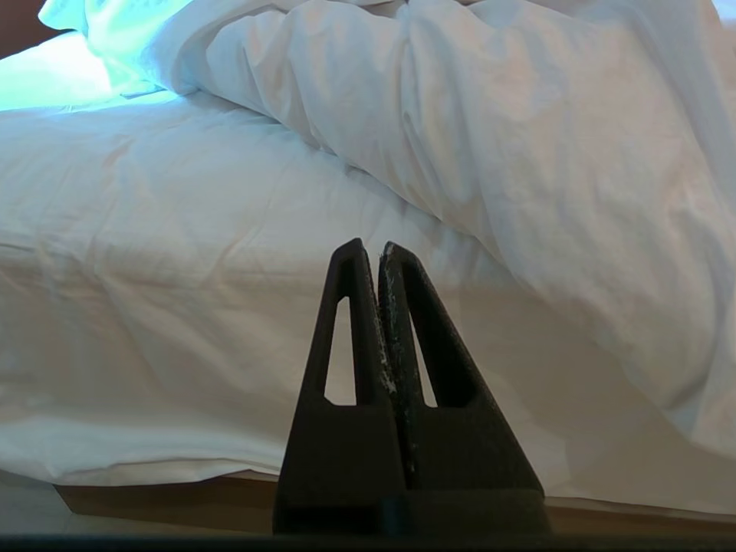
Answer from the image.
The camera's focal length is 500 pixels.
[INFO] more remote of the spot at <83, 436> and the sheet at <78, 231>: The spot at <83, 436>
